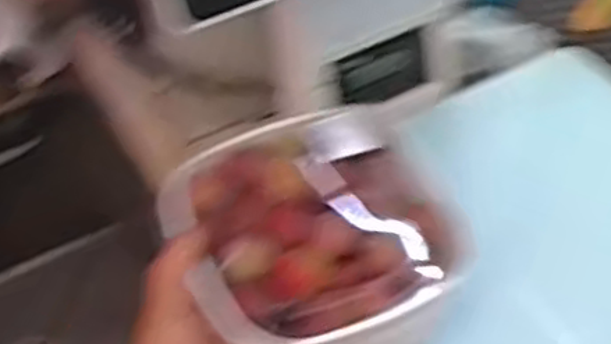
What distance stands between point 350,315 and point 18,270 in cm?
71.1

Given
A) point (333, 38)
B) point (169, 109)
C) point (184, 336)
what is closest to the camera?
point (184, 336)

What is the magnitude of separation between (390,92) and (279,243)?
28.4 cm

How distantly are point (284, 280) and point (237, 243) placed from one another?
3.8 cm

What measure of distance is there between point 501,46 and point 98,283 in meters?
0.535

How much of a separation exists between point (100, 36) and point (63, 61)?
2.71 inches

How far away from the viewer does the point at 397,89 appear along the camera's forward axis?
2.584 feet

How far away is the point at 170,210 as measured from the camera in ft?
1.808

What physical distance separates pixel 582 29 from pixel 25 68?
0.550m

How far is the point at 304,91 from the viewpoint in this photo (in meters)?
0.737

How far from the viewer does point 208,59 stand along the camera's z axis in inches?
31.19

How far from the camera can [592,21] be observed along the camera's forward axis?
0.829 m

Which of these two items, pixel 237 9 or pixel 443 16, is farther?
pixel 443 16

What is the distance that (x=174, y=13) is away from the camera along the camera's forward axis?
52.8cm

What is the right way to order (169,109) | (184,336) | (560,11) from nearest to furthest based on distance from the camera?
(184,336)
(560,11)
(169,109)

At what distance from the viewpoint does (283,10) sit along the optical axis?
2.303 ft

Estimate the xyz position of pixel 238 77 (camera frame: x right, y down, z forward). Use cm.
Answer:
(-5.9, -8.4, 80.3)

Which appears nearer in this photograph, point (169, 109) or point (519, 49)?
point (519, 49)

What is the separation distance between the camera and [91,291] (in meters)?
1.055

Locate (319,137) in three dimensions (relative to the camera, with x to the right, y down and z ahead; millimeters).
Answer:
(9, -22, 585)

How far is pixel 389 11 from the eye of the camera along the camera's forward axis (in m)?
0.736

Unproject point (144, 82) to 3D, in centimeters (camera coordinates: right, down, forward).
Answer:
(-17.0, -9.4, 96.0)

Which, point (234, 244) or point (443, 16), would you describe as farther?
point (443, 16)
